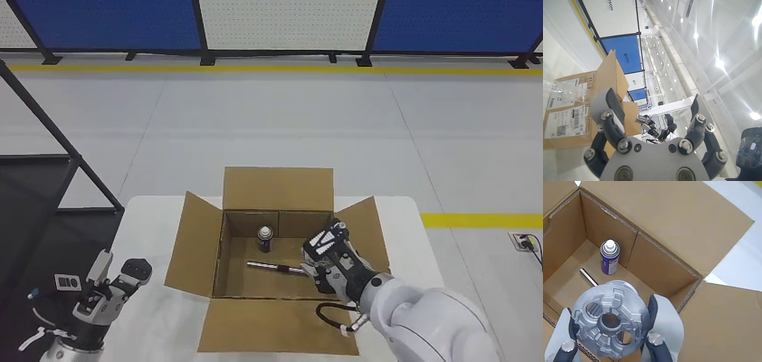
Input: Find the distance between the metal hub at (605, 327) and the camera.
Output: roughly 10.1 cm
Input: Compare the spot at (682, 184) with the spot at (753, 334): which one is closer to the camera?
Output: the spot at (753, 334)
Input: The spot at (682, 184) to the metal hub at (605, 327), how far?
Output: roughly 29.3 cm
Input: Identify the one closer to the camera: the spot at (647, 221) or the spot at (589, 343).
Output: the spot at (589, 343)
